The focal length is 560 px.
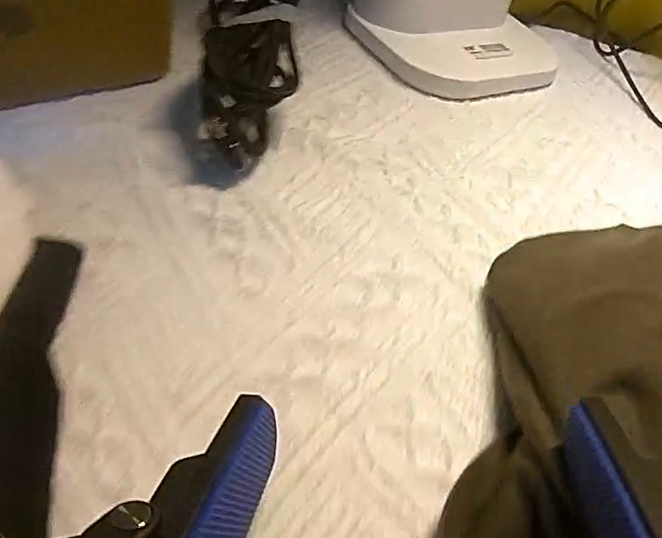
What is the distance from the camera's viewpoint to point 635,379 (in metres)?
0.125

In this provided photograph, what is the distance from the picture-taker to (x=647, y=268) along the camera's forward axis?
153 mm

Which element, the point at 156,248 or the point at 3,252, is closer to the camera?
the point at 3,252

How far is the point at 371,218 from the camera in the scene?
194 millimetres

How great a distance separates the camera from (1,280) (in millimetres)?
129

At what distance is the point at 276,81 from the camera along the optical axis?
20.6 centimetres

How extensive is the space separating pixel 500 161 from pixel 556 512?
0.502 ft

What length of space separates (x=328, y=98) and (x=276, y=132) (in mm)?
35

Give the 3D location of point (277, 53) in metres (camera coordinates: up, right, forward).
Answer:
(0.088, -0.024, 0.217)

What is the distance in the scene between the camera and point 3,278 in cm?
13.0

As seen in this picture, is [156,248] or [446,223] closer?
[156,248]

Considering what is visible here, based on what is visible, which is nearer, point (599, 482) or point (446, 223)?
point (599, 482)

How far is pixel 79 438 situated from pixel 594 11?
0.371 meters

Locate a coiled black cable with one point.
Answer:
(244,65)

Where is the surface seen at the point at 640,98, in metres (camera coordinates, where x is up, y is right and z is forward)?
(0.100, 0.176, 0.275)

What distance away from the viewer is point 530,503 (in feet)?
0.385

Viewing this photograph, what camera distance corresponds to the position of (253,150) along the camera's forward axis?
0.642 ft
